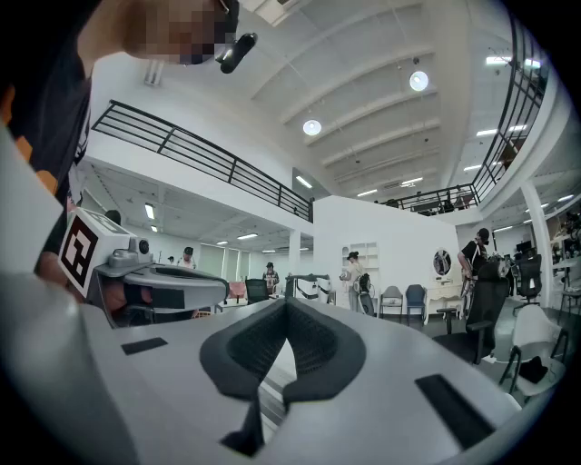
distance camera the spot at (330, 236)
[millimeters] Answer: 4221 mm
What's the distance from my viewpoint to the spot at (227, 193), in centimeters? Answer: 250.8 cm
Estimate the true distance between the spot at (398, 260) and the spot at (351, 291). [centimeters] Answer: 157.1 cm
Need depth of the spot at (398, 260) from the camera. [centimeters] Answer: 295.6 cm
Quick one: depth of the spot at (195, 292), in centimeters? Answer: 10.8 cm
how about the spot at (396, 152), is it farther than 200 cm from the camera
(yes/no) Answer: yes
